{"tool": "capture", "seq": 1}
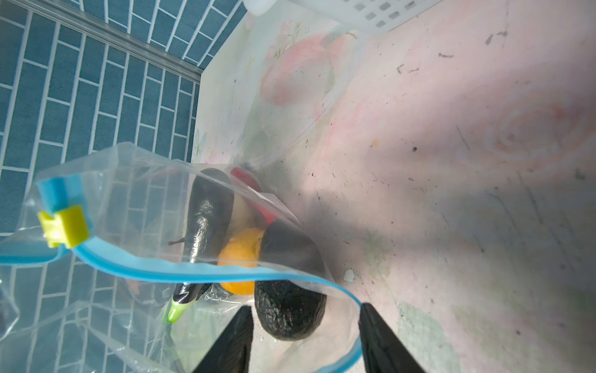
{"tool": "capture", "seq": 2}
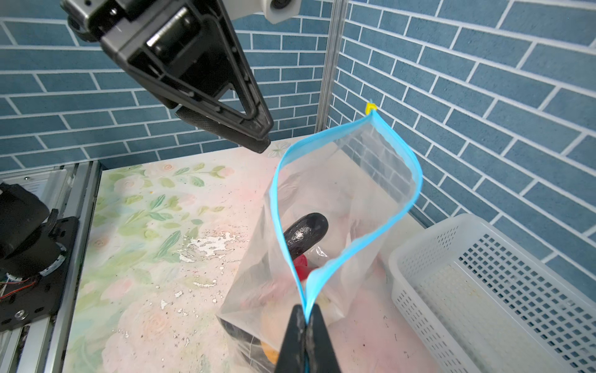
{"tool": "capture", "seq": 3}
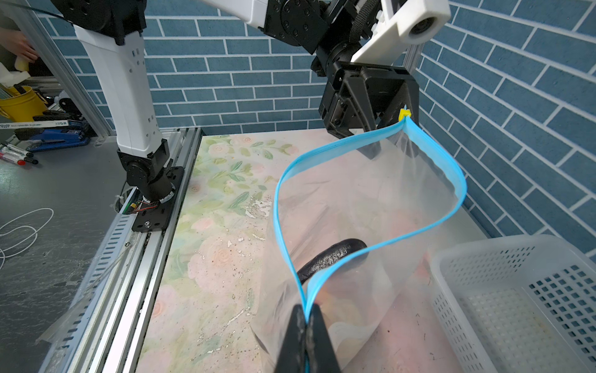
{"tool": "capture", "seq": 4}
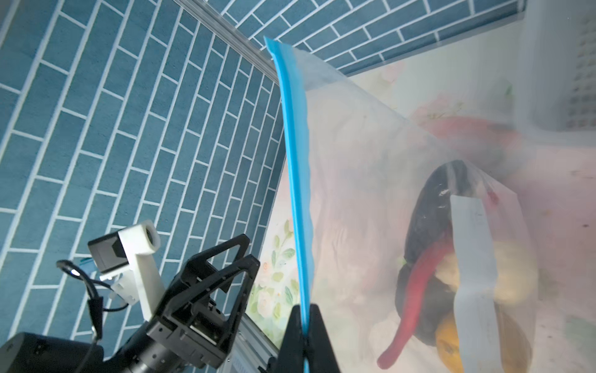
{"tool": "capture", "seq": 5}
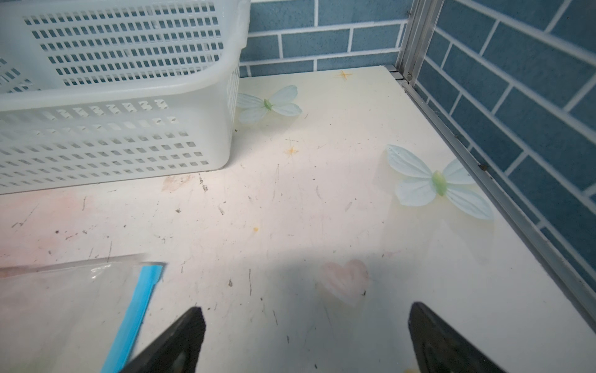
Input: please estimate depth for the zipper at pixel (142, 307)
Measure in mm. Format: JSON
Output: {"estimate_mm": 153}
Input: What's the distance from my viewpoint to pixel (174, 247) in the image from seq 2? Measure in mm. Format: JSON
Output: {"estimate_mm": 427}
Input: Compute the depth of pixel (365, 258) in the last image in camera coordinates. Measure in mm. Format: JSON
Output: {"estimate_mm": 173}
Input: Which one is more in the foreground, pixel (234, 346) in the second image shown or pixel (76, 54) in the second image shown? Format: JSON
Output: {"estimate": "pixel (234, 346) in the second image shown"}
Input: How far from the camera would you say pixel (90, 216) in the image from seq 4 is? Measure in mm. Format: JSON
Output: {"estimate_mm": 435}
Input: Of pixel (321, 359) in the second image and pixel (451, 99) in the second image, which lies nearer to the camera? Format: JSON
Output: {"estimate": "pixel (321, 359) in the second image"}
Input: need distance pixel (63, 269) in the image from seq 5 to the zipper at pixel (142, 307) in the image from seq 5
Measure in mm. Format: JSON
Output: {"estimate_mm": 84}
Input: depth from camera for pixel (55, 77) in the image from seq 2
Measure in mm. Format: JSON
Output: {"estimate_mm": 450}
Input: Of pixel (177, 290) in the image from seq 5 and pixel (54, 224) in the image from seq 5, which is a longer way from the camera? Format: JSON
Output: {"estimate": "pixel (54, 224) in the image from seq 5"}
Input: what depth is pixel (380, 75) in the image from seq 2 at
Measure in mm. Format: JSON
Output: {"estimate_mm": 588}
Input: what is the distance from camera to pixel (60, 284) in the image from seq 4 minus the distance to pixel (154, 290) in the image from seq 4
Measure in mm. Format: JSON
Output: {"estimate_mm": 219}
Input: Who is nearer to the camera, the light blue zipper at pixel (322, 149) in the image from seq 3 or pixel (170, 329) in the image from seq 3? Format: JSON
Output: {"estimate": "light blue zipper at pixel (322, 149) in the image from seq 3"}
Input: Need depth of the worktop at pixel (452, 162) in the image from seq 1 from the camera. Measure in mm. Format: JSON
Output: {"estimate_mm": 130}
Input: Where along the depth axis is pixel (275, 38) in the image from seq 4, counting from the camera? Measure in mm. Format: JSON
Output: {"estimate_mm": 569}
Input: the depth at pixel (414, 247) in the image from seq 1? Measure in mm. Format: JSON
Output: {"estimate_mm": 142}
